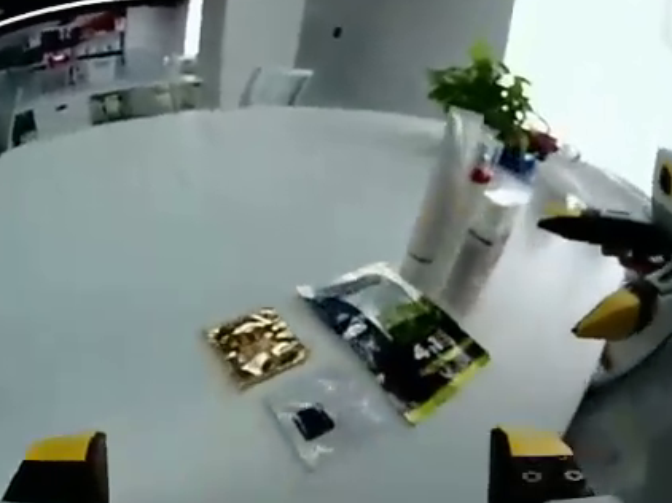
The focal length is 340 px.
> I need the width of the gold foil packet. Use cm. Roughly is fine.
~6 cm
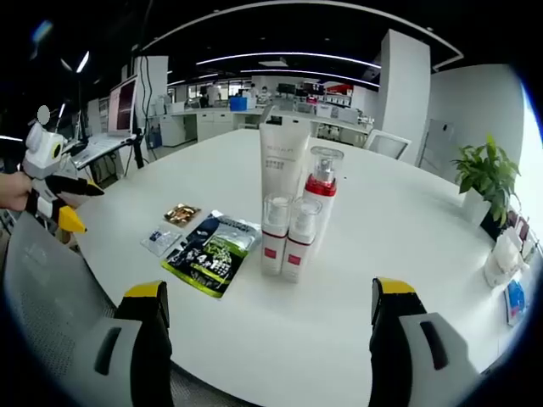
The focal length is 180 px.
> I need the width of the small white bottle near (302, 232). Use cm. Roughly is fine.
~3 cm
